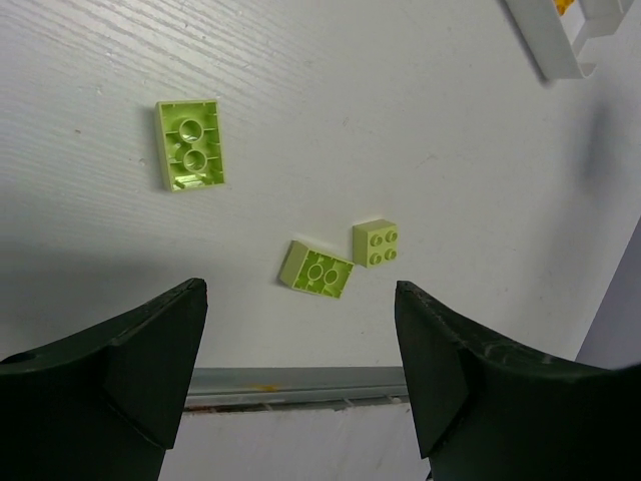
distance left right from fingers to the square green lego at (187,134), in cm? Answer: 6.3 cm to the left
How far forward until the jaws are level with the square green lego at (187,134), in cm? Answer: 9.8 cm
